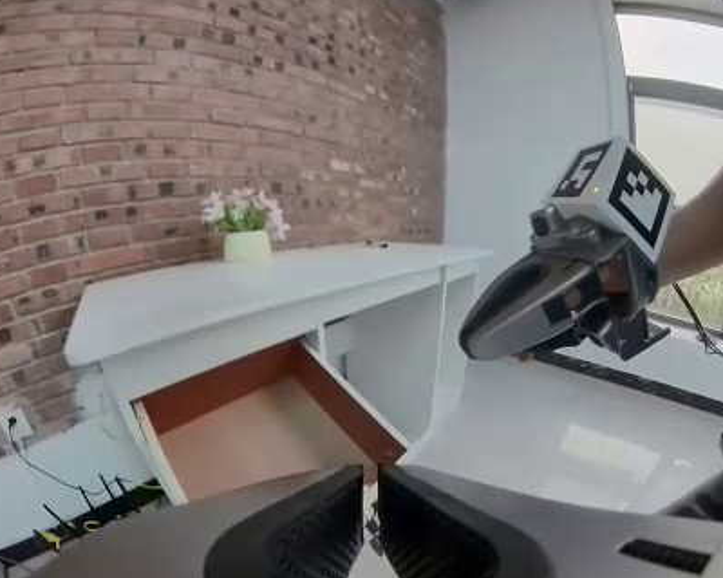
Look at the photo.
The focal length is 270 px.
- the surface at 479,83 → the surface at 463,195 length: 0.81 m
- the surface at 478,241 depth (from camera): 1.85 m
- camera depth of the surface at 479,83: 1.60 m
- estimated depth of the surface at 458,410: 1.21 m
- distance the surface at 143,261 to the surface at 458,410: 1.41 m
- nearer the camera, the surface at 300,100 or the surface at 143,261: the surface at 143,261
